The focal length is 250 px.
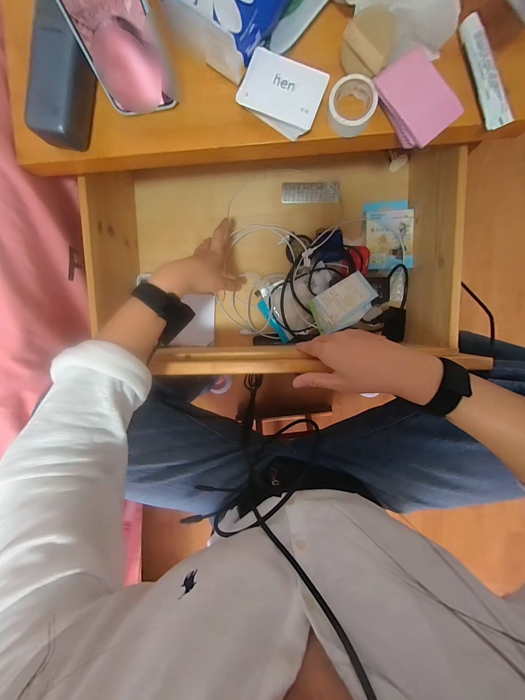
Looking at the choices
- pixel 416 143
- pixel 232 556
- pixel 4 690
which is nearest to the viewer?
pixel 4 690

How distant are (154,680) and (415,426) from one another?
38.0 cm

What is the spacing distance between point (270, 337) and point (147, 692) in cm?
44.3

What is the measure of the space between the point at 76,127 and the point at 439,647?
59.7 centimetres

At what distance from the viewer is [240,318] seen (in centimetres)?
52.2

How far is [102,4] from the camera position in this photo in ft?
0.773

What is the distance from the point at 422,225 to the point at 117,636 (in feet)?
2.073

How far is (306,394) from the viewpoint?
81.3 centimetres

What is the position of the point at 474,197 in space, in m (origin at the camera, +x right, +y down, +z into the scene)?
(0.653, -0.470, 0.771)

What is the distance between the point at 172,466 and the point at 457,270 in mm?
511

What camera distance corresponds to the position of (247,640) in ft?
0.633

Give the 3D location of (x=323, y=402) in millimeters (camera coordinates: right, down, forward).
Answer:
(191, 164, 790)

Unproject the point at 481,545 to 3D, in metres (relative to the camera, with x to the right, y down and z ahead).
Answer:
(0.693, 0.617, 0.792)

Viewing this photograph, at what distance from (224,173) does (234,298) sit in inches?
9.66

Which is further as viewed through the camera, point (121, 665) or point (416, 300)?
point (416, 300)

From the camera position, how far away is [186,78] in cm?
30.3

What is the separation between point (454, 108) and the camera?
0.904 ft

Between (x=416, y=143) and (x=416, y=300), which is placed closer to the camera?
(x=416, y=143)

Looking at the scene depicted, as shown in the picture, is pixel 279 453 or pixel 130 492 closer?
pixel 130 492

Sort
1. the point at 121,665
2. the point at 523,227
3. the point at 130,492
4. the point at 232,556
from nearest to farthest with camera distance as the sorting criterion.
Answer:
1. the point at 121,665
2. the point at 232,556
3. the point at 130,492
4. the point at 523,227

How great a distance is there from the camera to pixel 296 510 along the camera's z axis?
0.984 ft

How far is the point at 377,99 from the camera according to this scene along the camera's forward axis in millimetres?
279

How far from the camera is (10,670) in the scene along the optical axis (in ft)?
0.482
